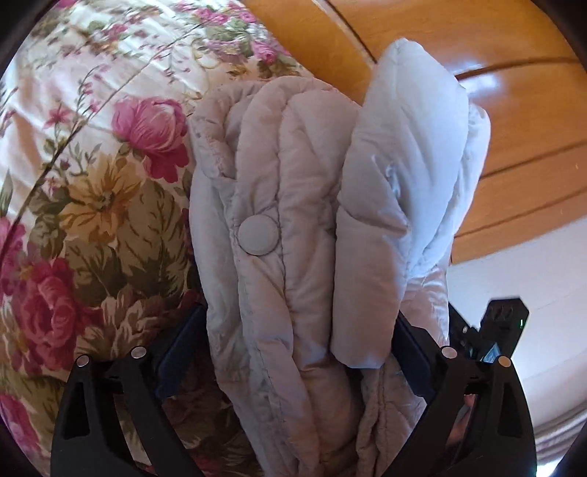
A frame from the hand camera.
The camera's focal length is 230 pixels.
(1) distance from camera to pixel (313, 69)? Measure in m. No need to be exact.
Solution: The image puts pixel (313, 69) at a depth of 0.37 meters.
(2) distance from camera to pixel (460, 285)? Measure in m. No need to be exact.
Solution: The image puts pixel (460, 285) at a depth of 1.09 meters.
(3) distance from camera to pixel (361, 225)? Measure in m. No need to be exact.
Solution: The image puts pixel (361, 225) at a depth of 0.07 meters.
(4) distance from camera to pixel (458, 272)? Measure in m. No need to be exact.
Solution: The image puts pixel (458, 272) at a depth of 1.13 meters.
